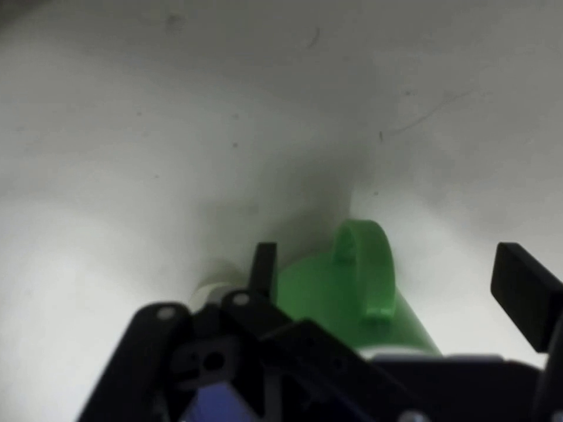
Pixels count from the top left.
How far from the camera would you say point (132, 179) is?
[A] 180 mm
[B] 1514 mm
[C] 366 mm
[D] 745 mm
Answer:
[A] 180 mm
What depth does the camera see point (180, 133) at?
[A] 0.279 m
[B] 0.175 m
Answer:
[B] 0.175 m
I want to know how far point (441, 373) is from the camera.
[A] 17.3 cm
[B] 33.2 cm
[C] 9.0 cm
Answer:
[C] 9.0 cm
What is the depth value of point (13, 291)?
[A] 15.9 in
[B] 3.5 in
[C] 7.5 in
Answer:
[C] 7.5 in
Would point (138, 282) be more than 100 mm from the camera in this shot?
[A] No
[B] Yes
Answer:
[B] Yes
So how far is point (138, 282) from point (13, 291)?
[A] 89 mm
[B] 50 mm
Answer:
[B] 50 mm
